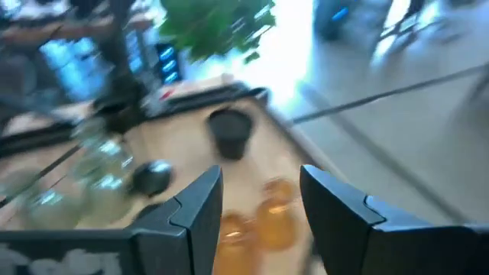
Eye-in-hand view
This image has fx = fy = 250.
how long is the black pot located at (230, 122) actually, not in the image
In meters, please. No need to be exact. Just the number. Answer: 0.13
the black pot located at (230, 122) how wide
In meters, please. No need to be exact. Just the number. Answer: 0.09
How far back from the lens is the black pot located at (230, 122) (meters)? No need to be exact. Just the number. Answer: 0.62
